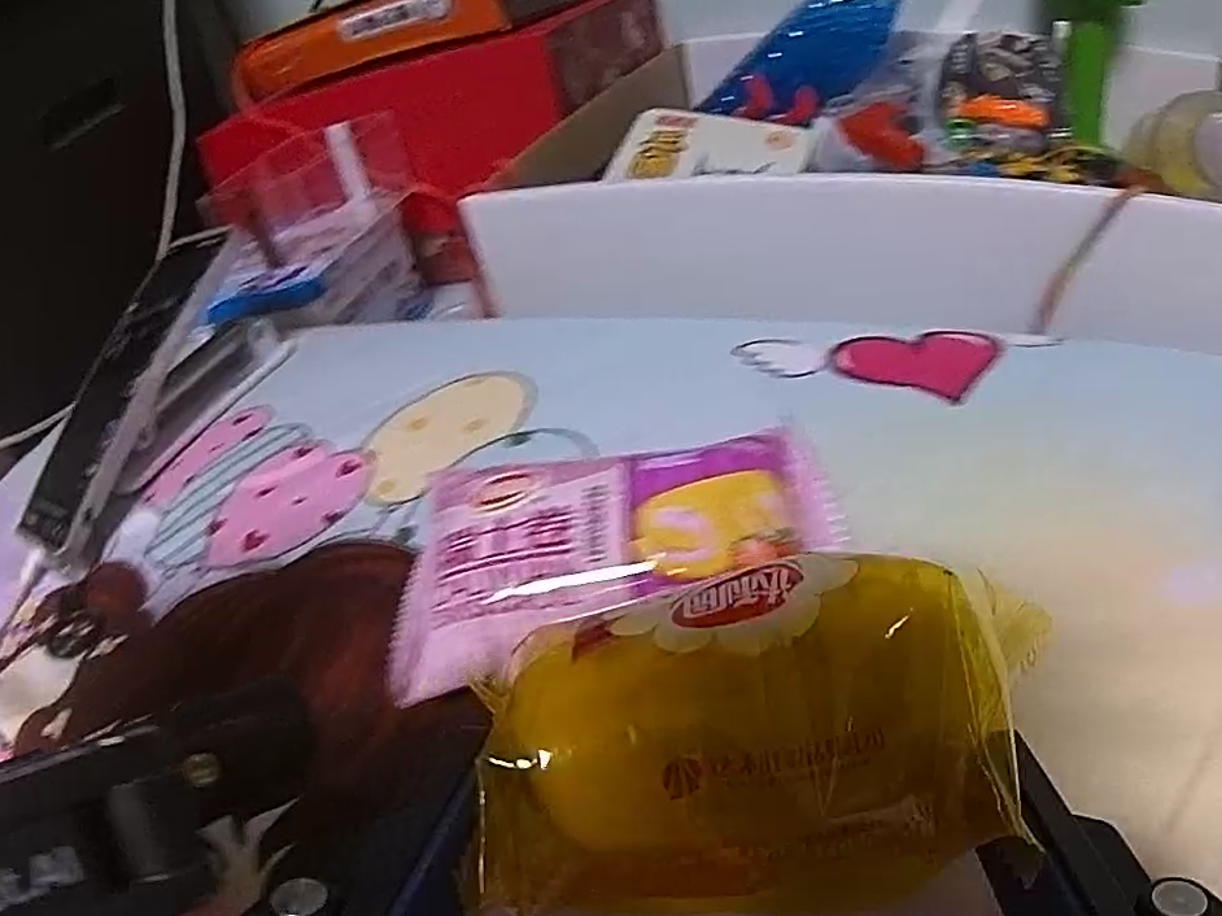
Locate the yellow snack packet with one point.
755,725
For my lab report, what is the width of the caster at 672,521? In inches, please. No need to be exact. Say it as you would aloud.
No caster in view
